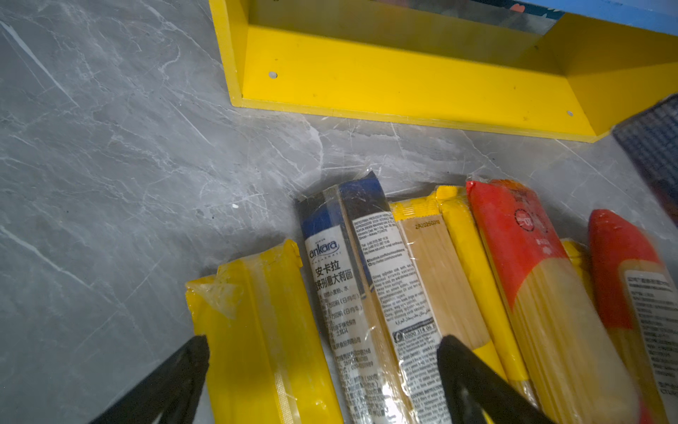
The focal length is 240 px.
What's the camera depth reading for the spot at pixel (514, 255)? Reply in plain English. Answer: The spot at pixel (514, 255) lies at roughly 0.198 m from the camera.
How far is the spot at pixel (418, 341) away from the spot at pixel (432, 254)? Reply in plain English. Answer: The vector from the spot at pixel (418, 341) to the spot at pixel (432, 254) has a length of 0.072 m.
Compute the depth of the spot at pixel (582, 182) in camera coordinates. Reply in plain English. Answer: The spot at pixel (582, 182) is at a depth of 0.318 m.
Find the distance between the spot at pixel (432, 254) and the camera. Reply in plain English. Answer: The camera's distance to the spot at pixel (432, 254) comes out to 0.209 m.
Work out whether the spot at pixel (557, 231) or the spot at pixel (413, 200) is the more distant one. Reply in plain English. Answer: Of the spot at pixel (557, 231) and the spot at pixel (413, 200), the one sitting further away is the spot at pixel (557, 231).
